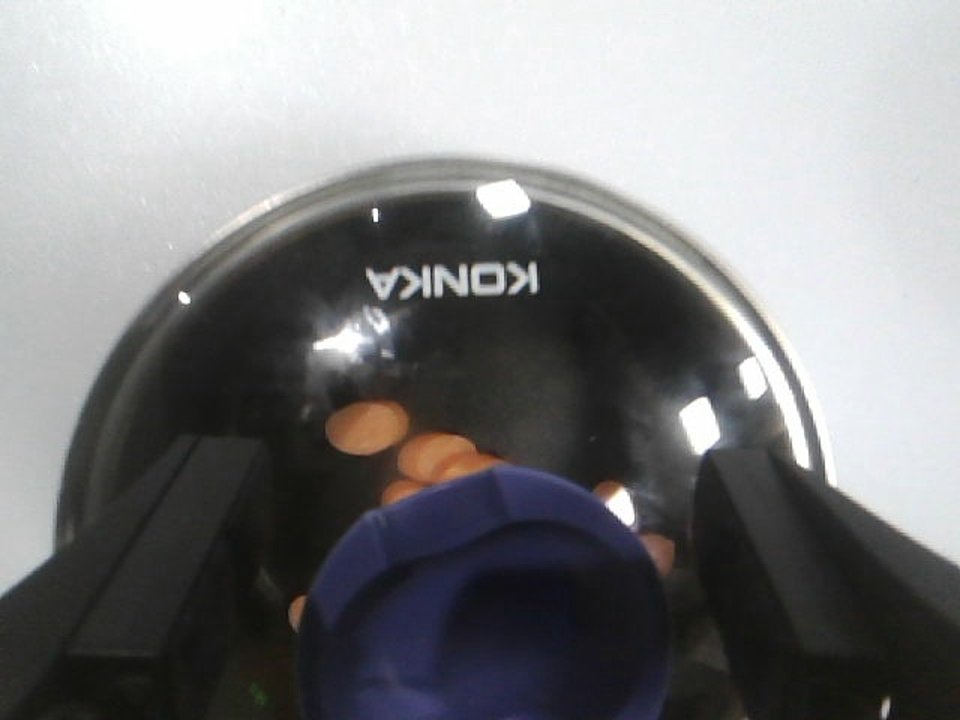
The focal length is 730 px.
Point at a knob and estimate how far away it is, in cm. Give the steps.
Pixel: (488, 599)
Opposite edges: (309, 591), (663, 591)
Apparent span = 663 − 309 = 354 px
Physical span ≈ 4.3 cm
Depth = focal length × physical span / apparent span = 730 × 4.3 / 354 = 8.9 cm
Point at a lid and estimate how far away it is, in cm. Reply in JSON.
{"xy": [450, 329], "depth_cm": 23.4}
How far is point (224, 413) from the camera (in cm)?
21.9
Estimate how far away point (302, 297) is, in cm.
22.8
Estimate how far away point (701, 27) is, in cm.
25.9
